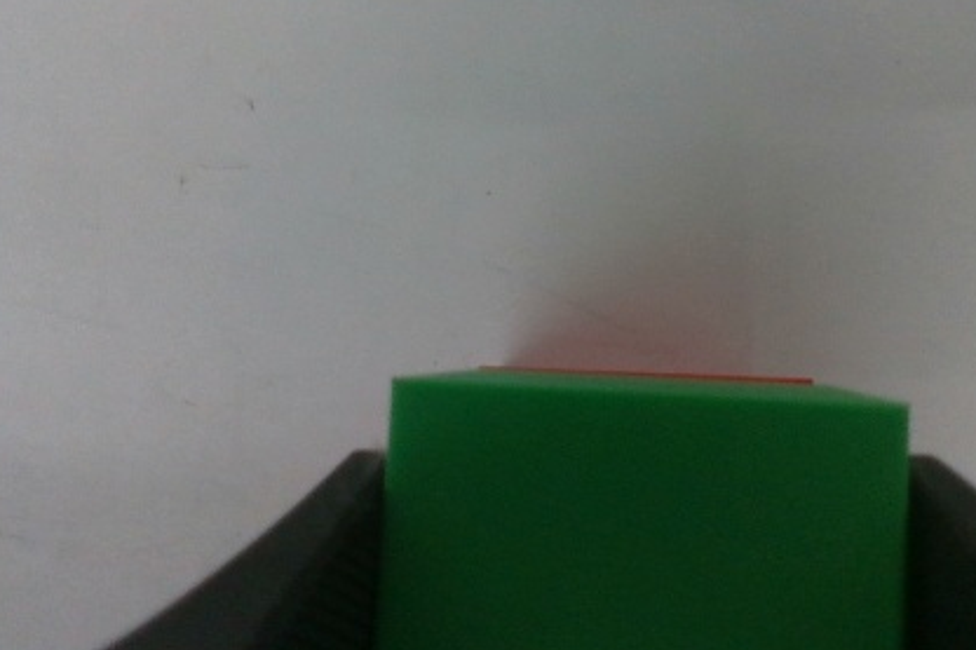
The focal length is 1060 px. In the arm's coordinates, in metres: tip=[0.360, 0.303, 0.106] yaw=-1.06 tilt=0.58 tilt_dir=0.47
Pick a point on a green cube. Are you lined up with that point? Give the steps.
Green cube: at (646, 526)
Going straight down, the gripper lands at: (629, 538)
Gap right in the picture ≈ 0.000 m
Gap up in the picture ≈ 0.002 m
Picture right, in the arm's axes = (cos(yaw), sin(yaw)) = (cos(-1.06), sin(-1.06)) = (0.489, -0.872)
Picture up, in the arm's axes = (-sin(yaw), cos(yaw)) = (0.872, 0.489)
Move = gap right · picture right + gap up · picture up = 0.000 · (0.489, -0.872) + 0.002 · (0.872, 0.489) = (0.002, 0.001) m
New position = tip + move = (0.360, 0.303) + (0.002, 0.001) = (0.362, 0.304) m
Distance to move = √(0.002² + 0.001²) = 0.002 m
Lined up (within 0.02 m)? 0.002 < 0.02, so yes
